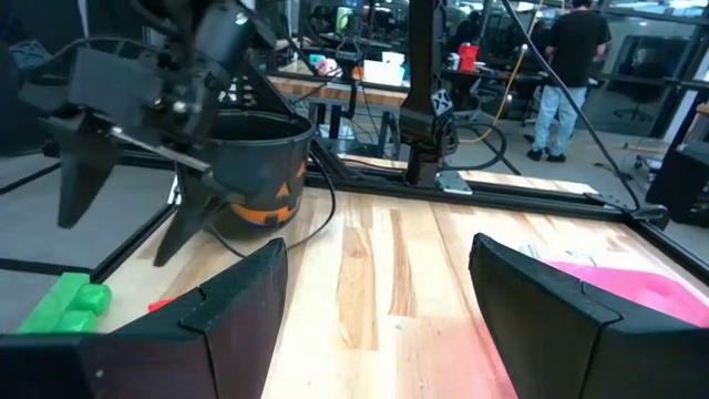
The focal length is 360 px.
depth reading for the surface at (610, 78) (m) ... 4.5
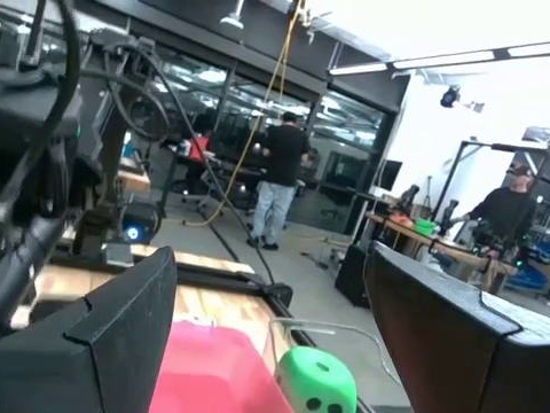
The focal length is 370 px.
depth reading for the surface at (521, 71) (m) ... 4.4
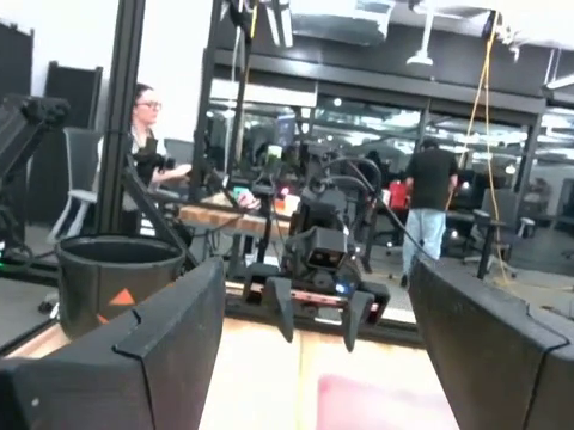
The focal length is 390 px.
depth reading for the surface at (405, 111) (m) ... 4.6
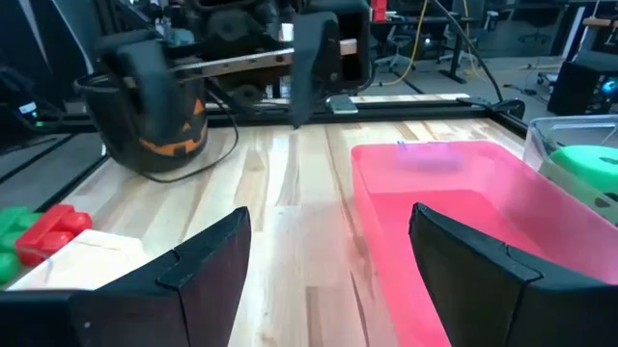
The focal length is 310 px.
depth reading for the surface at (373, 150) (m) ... 0.4
